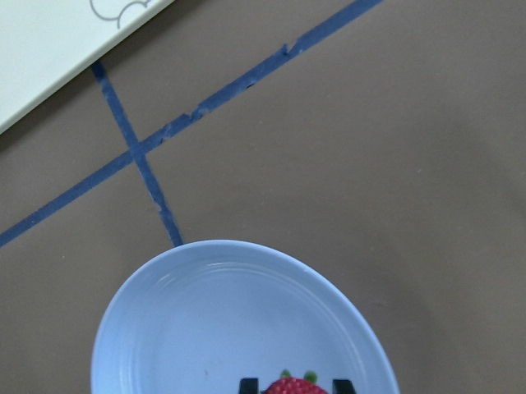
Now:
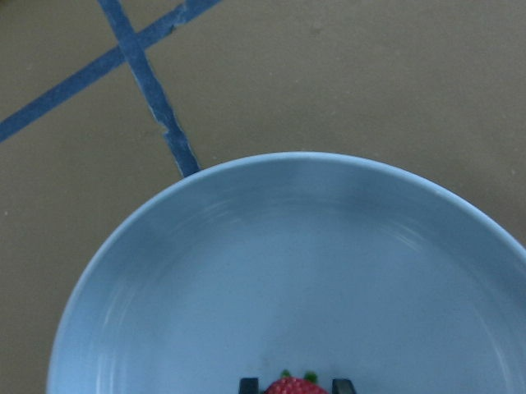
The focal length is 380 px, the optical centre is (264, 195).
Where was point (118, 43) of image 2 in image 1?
[128, 148]
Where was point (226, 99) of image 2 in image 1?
[196, 190]
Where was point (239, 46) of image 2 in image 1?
[204, 155]
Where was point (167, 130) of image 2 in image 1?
[160, 209]
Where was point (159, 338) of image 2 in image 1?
[157, 342]
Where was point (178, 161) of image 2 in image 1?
[167, 229]
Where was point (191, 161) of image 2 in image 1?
[175, 229]
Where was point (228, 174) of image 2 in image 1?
[190, 249]
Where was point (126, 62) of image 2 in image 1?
[133, 162]
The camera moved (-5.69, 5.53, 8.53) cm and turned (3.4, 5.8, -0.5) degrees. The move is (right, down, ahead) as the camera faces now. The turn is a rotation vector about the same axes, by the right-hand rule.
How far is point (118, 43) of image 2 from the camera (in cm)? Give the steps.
Same point in image 1: (128, 148)
Lens distortion: small
With the camera's turn undone = (128, 148) rotated by (-3.4, -5.8, 0.5) degrees = (84, 168)
Parallax in y = 168 - 43 = 125 px
Pixels from centre = 168 - 195 = -27 px
Depth = (focal length * move down - pixels from centre * move ahead) / parallax = (380 * 5.53 - (-27) * 8.53) / 125 = (2101.4 - (-230.31)) / 125 = 2331.71 / 125 = 18.7 cm
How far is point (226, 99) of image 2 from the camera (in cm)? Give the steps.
Same point in image 1: (196, 190)
Lens distortion: small
With the camera's turn undone = (196, 190) rotated by (-3.4, -5.8, 0.5) degrees = (155, 212)
Parallax in y = 212 - 99 = 113 px
Pixels from centre = 212 - 195 = 17 px
Depth = (focal length * move down - pixels from centre * move ahead) / parallax = (380 * 5.53 - 17 * 8.53) / 113 = (2101.4 - 145.01) / 113 = 1956.39 / 113 = 17.3 cm
